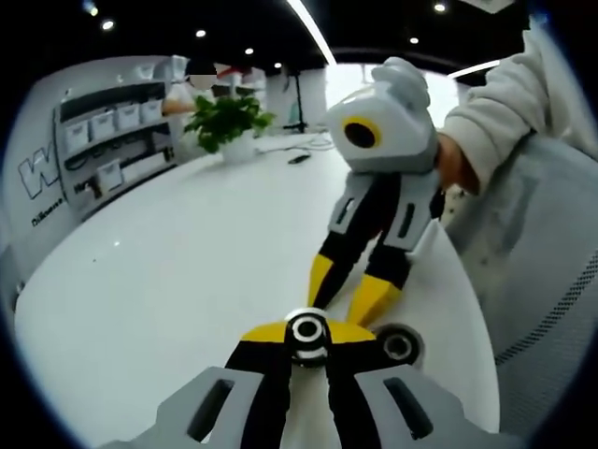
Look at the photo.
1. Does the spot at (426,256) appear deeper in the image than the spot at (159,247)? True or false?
false
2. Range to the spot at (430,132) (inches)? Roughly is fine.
roughly 4 inches
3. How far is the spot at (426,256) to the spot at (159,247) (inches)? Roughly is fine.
roughly 15 inches
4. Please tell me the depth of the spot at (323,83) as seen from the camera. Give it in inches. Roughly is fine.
roughly 153 inches
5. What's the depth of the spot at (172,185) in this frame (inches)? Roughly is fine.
roughly 23 inches
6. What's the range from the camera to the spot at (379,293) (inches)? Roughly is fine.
roughly 5 inches
